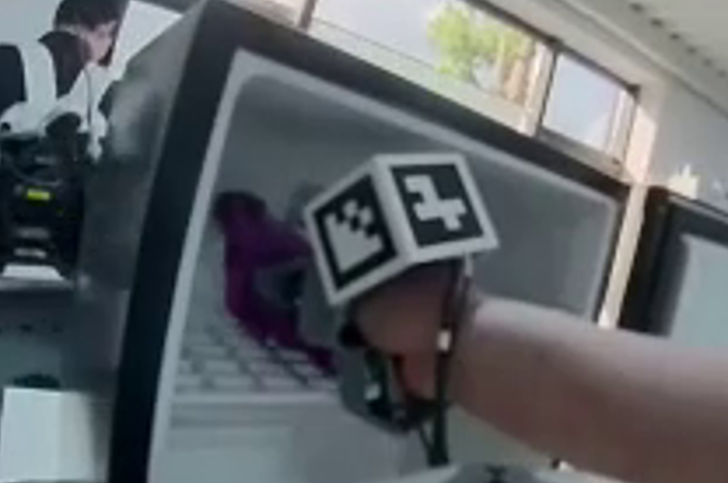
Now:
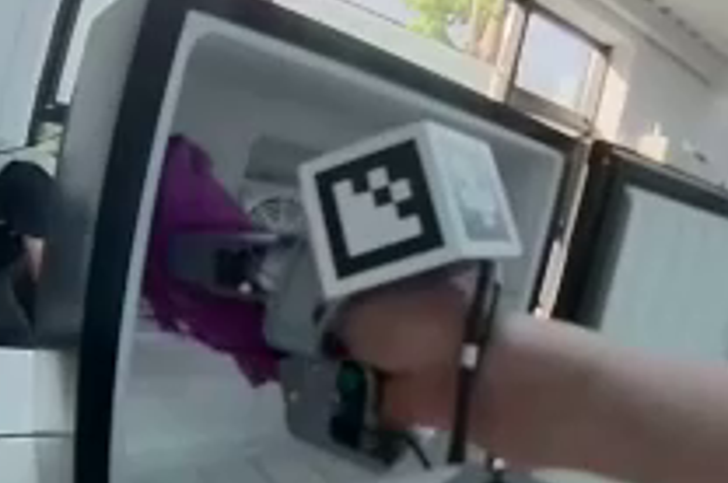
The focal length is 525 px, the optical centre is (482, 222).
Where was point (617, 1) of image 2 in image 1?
[644, 42]
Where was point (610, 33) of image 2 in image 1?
[637, 73]
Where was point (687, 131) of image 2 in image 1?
[717, 170]
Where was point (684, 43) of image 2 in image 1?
[711, 82]
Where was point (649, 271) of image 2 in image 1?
[701, 318]
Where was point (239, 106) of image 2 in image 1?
[285, 148]
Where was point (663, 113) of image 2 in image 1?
[692, 153]
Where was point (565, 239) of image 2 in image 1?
[618, 287]
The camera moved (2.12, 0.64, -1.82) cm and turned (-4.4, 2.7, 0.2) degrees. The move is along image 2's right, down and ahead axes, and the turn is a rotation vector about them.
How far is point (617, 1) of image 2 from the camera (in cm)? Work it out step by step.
Match in image 1: (644, 42)
Lens distortion: too large to triangulate
Depth by eye ≈ 332.3 cm
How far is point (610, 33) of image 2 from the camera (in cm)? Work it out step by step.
Match in image 1: (637, 73)
Lens distortion: too large to triangulate
Depth by eye ≈ 368.5 cm
